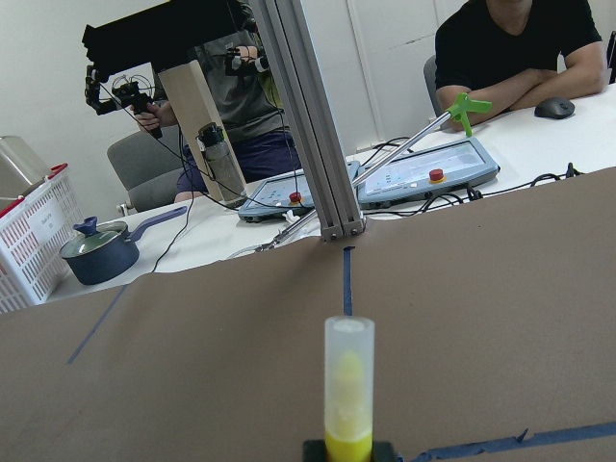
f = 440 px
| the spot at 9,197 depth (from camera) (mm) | 1187 |
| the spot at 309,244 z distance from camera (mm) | 714 |
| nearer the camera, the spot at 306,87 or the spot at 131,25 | spot at 306,87 |
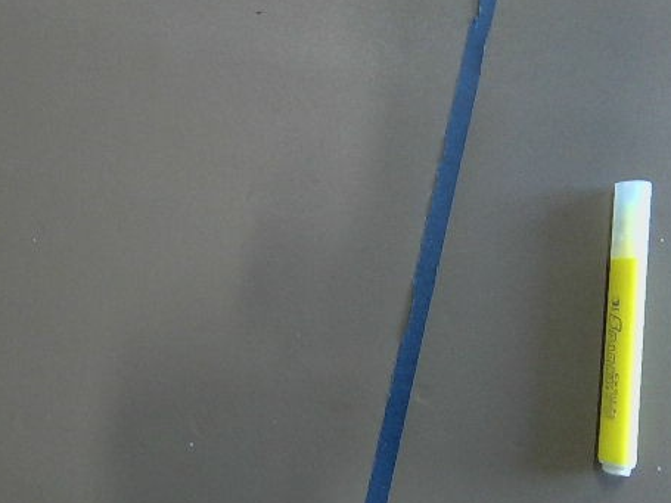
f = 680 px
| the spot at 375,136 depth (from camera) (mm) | 343 |
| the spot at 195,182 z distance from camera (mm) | 345 |
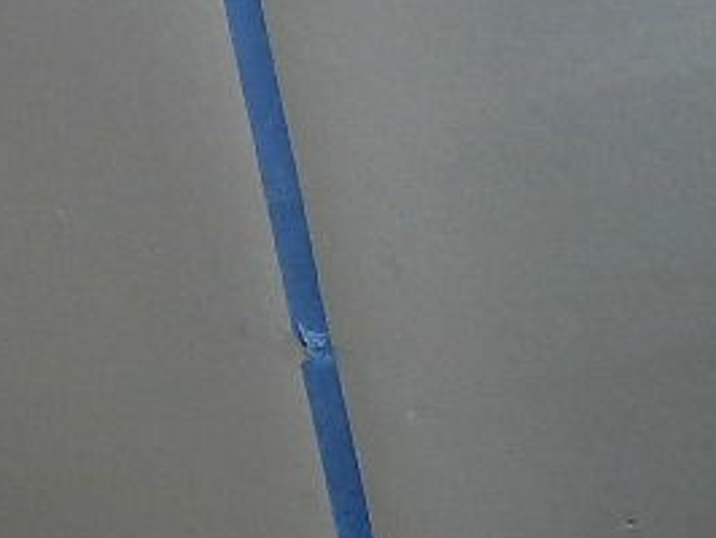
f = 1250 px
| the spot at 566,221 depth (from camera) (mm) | 362 |
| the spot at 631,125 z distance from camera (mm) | 365 |
